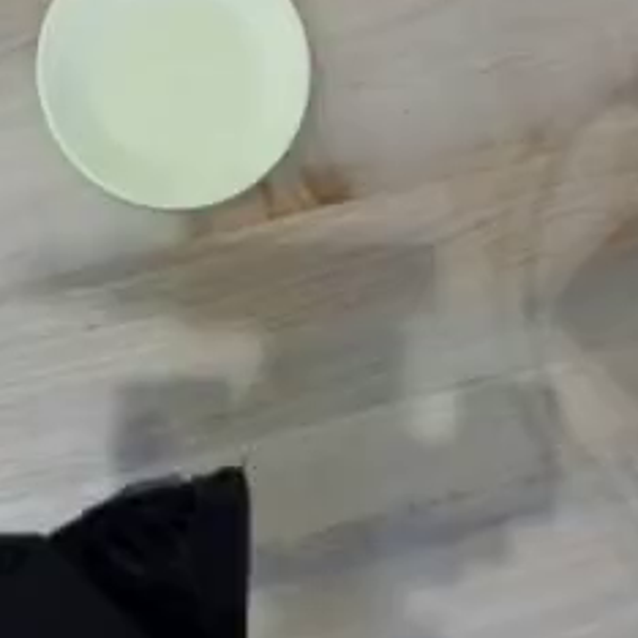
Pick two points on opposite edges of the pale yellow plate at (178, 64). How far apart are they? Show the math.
True size ~ 11.7 cm
Opposite edges: (36, 70), (312, 70)
Apparent size = 312 - 36 = 276 px
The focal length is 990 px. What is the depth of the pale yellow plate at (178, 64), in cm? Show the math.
Distance = focal length * true size / apparent size = 990 * 11.7 / 276 = 42.0 cm
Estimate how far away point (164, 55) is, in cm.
42.3
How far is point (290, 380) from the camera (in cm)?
44.0
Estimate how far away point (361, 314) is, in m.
0.439
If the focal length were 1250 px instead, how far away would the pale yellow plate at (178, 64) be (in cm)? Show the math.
Distance = focal length * true size / apparent size = 1250 * 11.7 / 276 = 53.0 cm
